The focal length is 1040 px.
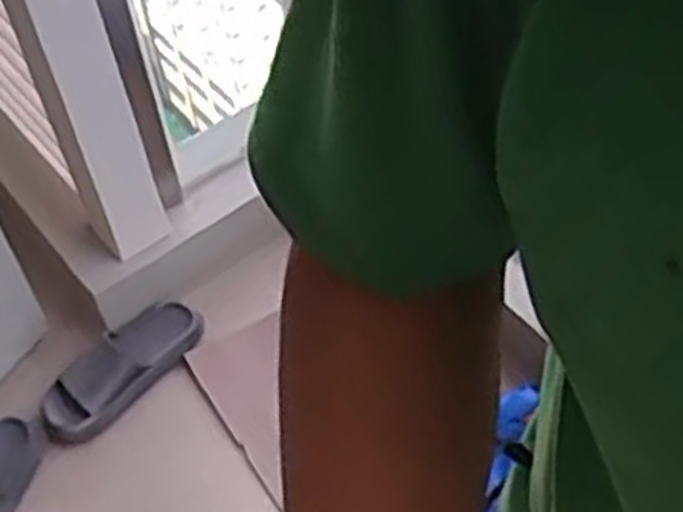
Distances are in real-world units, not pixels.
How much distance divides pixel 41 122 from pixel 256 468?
2.008 ft

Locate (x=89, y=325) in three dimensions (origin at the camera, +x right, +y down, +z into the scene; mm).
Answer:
(-398, 110, 1647)

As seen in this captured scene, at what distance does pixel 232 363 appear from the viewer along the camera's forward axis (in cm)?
157.9

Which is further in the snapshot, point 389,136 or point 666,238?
point 389,136

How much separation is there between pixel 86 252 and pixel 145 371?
19.7 cm

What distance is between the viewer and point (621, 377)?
268mm

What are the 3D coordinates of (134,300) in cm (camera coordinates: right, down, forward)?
(-31.5, 6.9, 159.0)

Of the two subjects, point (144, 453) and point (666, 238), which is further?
point (144, 453)

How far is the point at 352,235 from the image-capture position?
367 mm

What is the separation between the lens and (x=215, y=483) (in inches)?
58.28

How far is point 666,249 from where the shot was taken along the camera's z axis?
23.2 cm

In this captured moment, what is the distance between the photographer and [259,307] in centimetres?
161.4

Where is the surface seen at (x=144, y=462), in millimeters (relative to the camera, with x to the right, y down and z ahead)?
(-287, 300, 1504)

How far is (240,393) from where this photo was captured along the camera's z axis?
5.093 ft

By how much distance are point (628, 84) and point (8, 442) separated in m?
1.429

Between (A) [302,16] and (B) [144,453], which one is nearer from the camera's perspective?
(A) [302,16]

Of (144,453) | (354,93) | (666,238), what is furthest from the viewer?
(144,453)

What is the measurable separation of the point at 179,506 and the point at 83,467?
6.13 inches

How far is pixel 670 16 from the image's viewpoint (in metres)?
0.206

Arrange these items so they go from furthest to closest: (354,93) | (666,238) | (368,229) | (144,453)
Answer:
(144,453)
(368,229)
(354,93)
(666,238)

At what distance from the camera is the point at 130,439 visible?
5.000 feet

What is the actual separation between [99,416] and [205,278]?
264 mm

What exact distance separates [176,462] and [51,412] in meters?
0.193
